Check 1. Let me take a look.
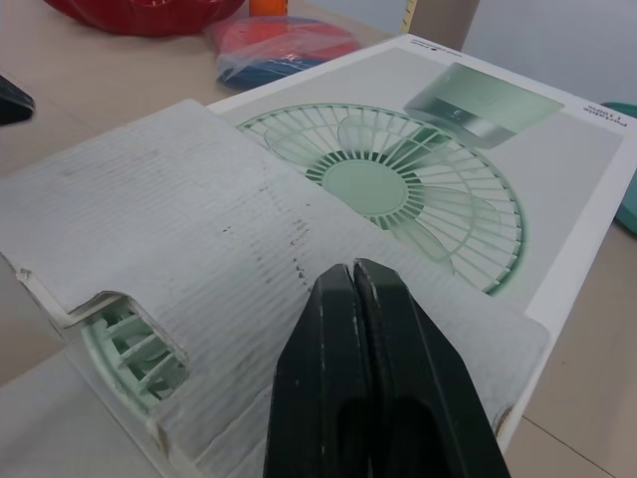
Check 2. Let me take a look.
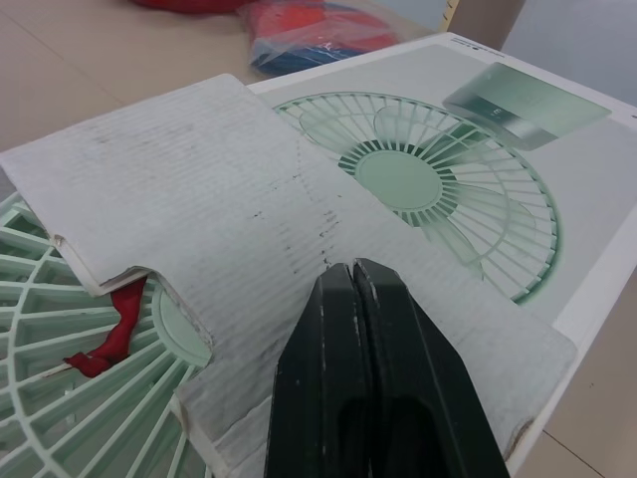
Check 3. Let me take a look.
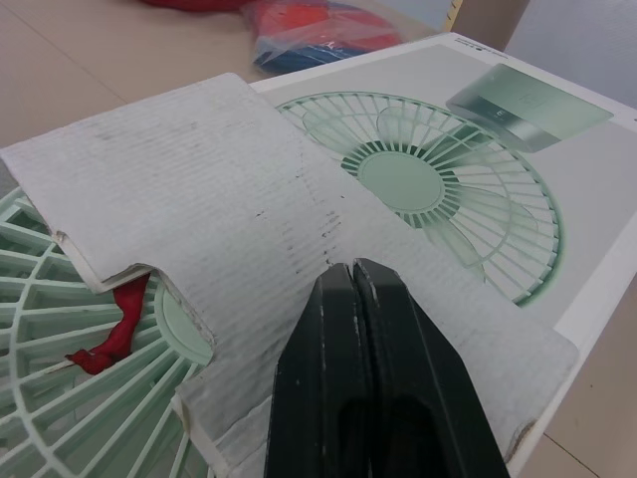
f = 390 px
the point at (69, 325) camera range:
0.101 metres.
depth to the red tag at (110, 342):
0.099 metres.
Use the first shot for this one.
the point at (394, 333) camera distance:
0.068 metres.
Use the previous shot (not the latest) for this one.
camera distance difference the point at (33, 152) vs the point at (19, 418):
0.031 metres.
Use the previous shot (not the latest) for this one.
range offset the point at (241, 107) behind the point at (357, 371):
0.083 metres.
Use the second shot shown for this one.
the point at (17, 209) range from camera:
0.110 metres.
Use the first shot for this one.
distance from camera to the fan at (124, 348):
0.096 metres.
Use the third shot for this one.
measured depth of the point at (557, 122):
0.180 metres.
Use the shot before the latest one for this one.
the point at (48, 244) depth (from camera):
0.107 metres.
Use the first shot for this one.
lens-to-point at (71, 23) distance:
0.444 metres.
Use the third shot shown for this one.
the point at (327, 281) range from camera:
0.092 metres.
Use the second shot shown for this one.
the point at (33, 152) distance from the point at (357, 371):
0.117 metres.
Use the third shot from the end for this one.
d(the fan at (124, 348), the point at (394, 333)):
0.068 metres.
